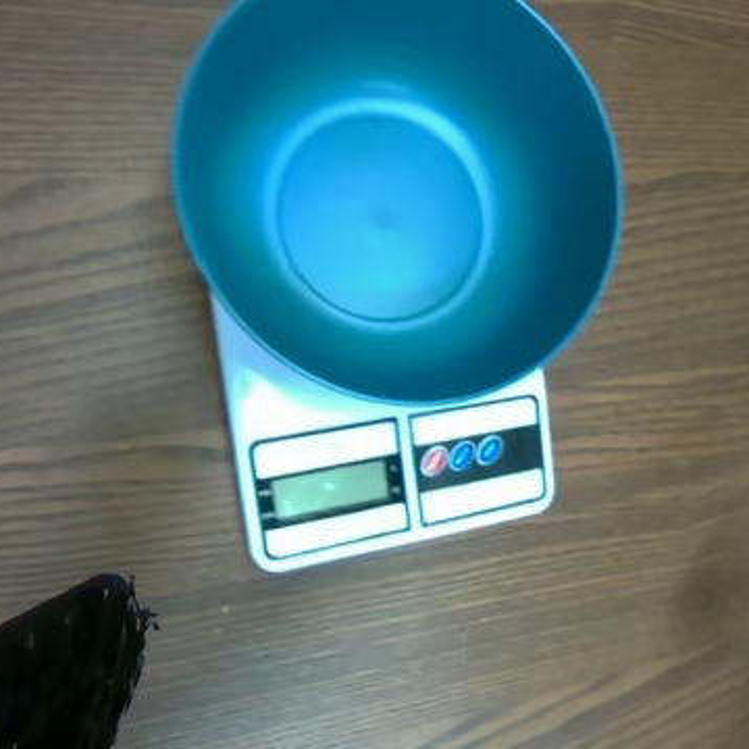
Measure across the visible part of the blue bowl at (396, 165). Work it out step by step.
Actual span: about 16.5 cm
Opposite edges: (177, 201), (621, 201)
Span in pixels = 621 - 177 = 444 px
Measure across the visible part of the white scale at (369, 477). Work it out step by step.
Actual span: about 15.1 cm
Opposite edges: (233, 438), (544, 392)
Span in pixels = sqrt((544 - 233)^2 + (438 - 392)^2) = 314 px
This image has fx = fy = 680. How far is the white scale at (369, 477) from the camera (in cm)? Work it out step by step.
Distance = focal length * actual span / span in pixels = 680 * 15.1 / 314 = 32.7 cm
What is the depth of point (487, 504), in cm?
34.0
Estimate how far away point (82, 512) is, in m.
0.295
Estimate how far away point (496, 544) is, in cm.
35.7
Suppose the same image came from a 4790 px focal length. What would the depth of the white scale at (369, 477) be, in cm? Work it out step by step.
Distance = focal length * actual span / span in pixels = 4790 * 15.1 / 314 = 230.3 cm
